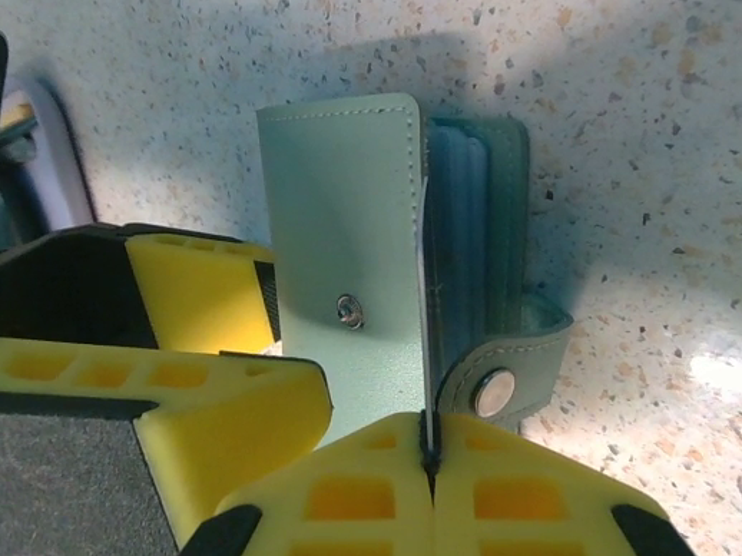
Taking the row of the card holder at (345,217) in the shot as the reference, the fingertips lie below it.
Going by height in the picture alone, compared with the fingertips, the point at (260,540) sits lower.
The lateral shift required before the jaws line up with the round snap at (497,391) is 1.3 cm right.
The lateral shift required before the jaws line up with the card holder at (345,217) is 2.1 cm left.
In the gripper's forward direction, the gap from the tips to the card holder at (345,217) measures 5.3 cm.
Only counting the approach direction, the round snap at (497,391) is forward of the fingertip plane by 2.2 cm.
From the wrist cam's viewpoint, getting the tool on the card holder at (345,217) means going up.
